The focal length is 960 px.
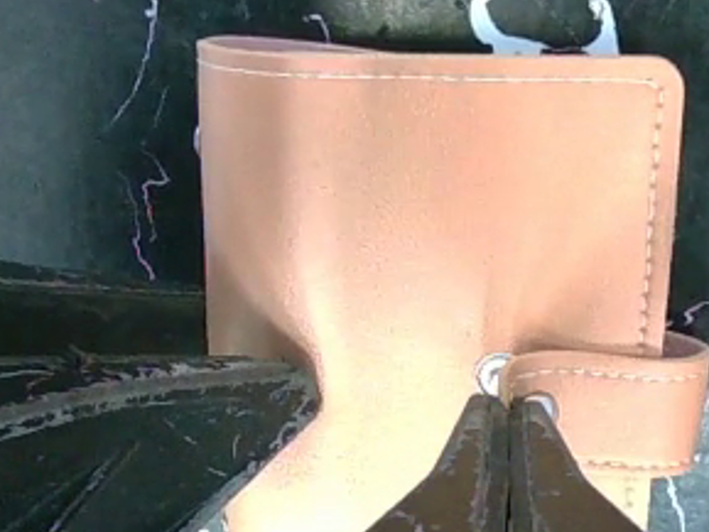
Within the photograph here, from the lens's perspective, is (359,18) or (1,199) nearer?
(359,18)

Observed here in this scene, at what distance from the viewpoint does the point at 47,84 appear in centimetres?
18.1

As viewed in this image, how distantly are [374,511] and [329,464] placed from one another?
0.039ft

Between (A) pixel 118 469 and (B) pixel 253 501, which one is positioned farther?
(B) pixel 253 501

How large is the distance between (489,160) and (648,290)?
0.032 metres

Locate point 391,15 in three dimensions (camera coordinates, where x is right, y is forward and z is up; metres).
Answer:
(0.006, 0.158, 0.040)

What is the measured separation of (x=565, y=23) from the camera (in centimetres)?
15.0

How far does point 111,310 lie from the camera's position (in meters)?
0.164

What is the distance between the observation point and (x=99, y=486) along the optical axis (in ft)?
0.457

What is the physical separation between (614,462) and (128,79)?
10.6 centimetres

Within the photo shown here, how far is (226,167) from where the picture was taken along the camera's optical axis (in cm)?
15.7

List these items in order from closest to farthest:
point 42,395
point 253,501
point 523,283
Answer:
point 42,395 < point 523,283 < point 253,501

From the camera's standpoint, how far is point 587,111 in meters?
0.138

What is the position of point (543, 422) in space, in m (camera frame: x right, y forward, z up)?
(0.026, 0.128, -0.021)

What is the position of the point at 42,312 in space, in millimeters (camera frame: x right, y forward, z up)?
(-47, 156, -7)

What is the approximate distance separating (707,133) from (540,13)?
0.107ft

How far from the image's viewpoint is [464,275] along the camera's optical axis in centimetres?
15.1

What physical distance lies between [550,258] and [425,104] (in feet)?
0.099

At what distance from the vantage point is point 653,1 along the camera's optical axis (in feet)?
0.473

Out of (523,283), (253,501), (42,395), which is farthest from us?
(253,501)

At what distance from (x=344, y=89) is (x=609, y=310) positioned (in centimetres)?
5.2

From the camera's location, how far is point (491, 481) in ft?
0.350

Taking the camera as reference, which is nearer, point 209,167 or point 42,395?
point 42,395
